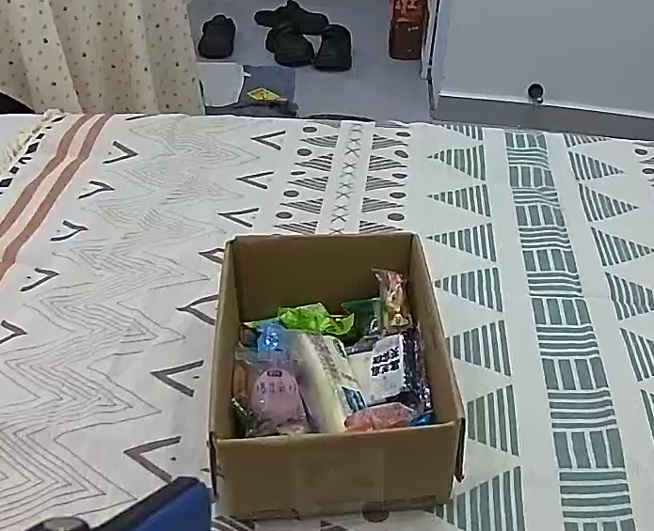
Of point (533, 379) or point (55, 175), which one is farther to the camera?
point (55, 175)

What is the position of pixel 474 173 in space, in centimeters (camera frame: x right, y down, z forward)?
(17.1, -11.0, 80.7)

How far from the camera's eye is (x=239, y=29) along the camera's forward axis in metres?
2.306

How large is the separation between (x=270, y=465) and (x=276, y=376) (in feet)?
0.235

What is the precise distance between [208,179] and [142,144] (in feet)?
0.421

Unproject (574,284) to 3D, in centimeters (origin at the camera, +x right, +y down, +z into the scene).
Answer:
(23.7, 1.7, 64.5)

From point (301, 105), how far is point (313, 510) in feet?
5.127

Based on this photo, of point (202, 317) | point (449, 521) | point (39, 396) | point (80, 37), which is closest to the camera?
point (449, 521)

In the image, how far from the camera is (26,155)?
0.840 m

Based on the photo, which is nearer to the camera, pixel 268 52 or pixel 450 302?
pixel 450 302

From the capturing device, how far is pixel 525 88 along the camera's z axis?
1795 mm

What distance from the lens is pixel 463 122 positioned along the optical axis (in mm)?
1836

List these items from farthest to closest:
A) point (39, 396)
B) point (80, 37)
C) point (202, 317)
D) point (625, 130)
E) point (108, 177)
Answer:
point (625, 130)
point (80, 37)
point (108, 177)
point (202, 317)
point (39, 396)

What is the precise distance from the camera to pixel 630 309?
61.3cm

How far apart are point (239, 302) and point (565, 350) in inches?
10.96

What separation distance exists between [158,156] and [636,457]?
2.078ft

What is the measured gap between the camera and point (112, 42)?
1.018 meters

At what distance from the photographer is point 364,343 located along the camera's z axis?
1.724 ft

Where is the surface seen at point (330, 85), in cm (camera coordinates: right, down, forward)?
(0.1, -52.1, 198.5)

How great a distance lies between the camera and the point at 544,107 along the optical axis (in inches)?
70.39

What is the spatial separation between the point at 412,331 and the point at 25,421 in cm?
31.2

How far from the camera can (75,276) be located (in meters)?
0.661

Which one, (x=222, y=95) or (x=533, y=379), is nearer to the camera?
(x=533, y=379)
